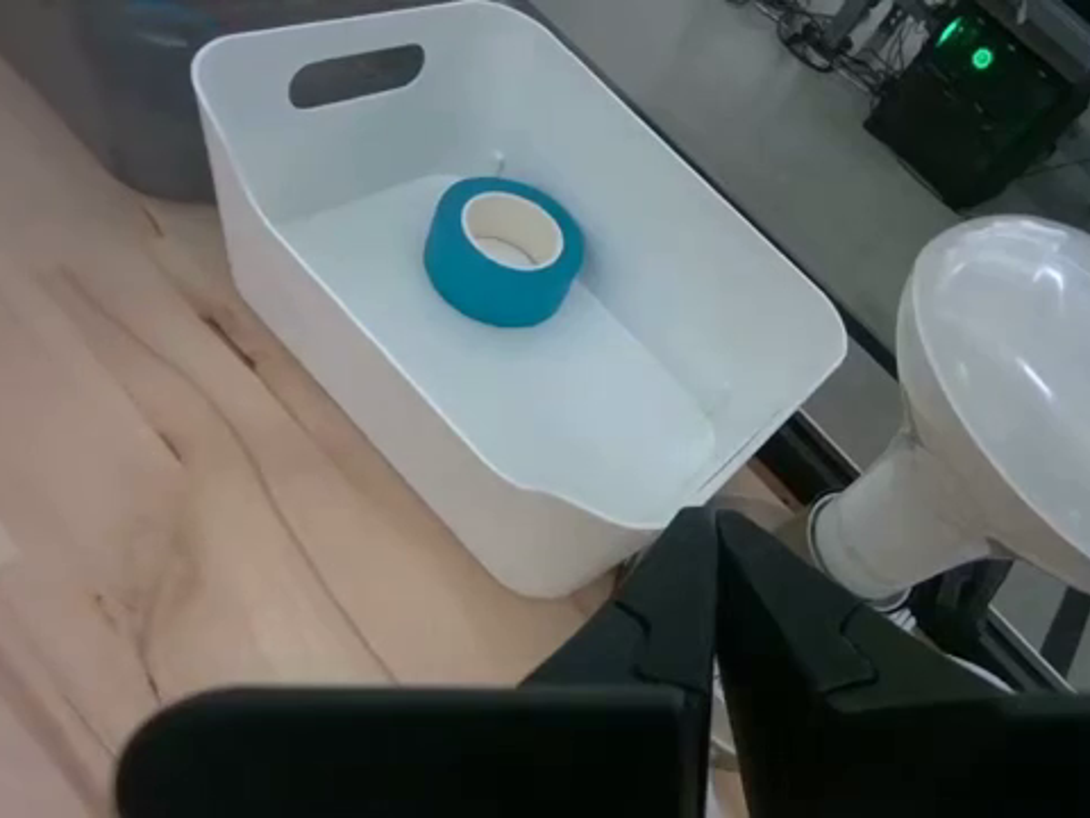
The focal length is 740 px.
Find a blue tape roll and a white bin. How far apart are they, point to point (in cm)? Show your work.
Blue tape roll: pixel (502, 285), depth ≈ 28.7 cm
White bin: pixel (564, 428), depth ≈ 29.2 cm
Gap across the image ≈ 6.0 cm
Depth gap = 29.2 − 28.7 = 0.5 cm
Distance = √(gap across the image² + depth gap²) = √(6.0² + 0.5²) = 6.0 cm
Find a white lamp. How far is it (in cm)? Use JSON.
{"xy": [1088, 457], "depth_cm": 12.8}
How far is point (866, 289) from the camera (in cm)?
200.4
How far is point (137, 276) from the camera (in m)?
0.25
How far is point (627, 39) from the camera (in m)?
2.22
